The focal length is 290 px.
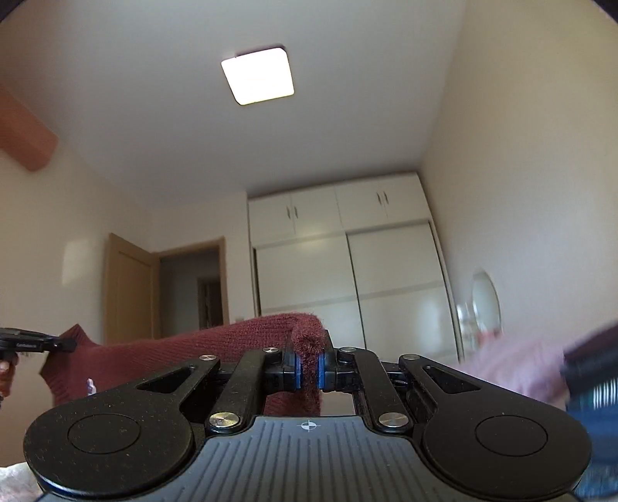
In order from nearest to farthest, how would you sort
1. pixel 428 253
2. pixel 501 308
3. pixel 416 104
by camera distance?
1. pixel 501 308
2. pixel 416 104
3. pixel 428 253

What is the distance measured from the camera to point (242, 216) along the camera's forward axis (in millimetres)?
2952

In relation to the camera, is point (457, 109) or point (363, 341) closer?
point (457, 109)

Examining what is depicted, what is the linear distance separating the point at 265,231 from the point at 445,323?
6.418 ft

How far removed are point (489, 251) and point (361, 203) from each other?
58.08 inches

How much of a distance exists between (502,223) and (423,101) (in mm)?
1296

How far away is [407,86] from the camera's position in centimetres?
188.9

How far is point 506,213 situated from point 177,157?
269.4cm

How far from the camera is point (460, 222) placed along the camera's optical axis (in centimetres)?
205.1

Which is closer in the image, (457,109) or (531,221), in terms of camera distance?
(531,221)

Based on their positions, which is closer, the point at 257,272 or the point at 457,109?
the point at 457,109

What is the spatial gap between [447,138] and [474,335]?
1.59m

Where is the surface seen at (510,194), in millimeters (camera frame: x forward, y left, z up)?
(1339, -1158, 421)

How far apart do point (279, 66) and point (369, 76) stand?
69.5 cm

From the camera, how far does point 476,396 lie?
59 millimetres

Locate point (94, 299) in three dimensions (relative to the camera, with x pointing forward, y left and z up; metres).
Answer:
(1.859, 1.779, -0.271)

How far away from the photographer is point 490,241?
163.2 centimetres

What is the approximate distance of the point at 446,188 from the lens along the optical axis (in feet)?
7.29

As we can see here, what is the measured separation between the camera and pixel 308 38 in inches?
58.20

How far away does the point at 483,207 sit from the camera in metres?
1.68

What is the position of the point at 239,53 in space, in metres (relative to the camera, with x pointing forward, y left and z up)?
(1.519, 0.485, 1.458)

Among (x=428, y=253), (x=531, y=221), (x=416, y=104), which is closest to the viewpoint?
(x=531, y=221)

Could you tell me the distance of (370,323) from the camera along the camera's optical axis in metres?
2.44
